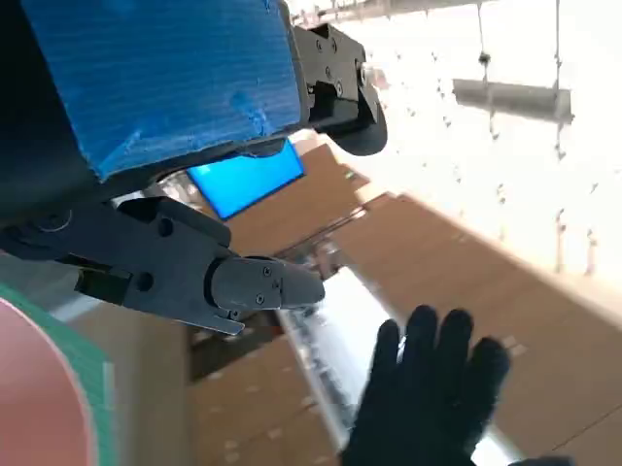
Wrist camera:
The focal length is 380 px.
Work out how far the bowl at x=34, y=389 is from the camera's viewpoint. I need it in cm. 29 cm
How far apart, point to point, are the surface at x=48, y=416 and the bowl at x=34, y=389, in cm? 2 cm
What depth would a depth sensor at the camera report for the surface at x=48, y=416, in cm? 28 cm
